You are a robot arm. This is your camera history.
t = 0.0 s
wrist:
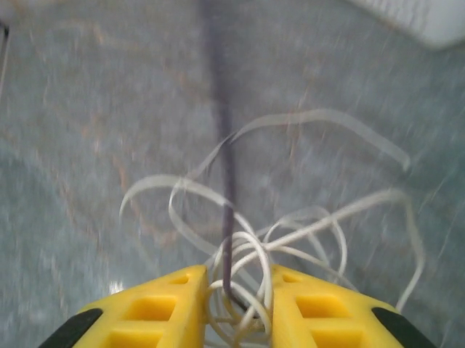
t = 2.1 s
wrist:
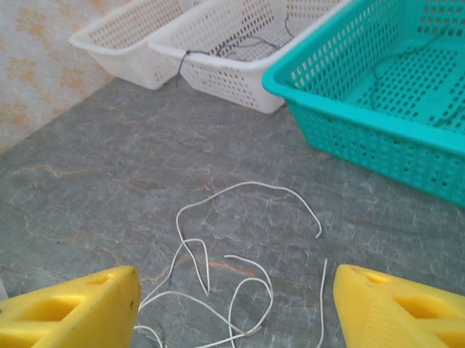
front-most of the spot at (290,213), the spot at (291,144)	the spot at (290,213)
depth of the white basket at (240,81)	37.3 cm
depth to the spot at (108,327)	7.3 cm
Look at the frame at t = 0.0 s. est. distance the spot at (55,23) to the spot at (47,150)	26.6 cm
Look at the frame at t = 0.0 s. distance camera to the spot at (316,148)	20.2 cm
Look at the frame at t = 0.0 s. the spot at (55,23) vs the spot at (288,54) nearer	the spot at (288,54)
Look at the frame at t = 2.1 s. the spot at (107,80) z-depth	69.8 cm
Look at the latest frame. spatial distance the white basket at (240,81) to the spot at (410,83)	23.4 cm
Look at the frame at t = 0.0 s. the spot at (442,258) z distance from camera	14.8 cm
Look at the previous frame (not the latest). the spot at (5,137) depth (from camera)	26.7 cm
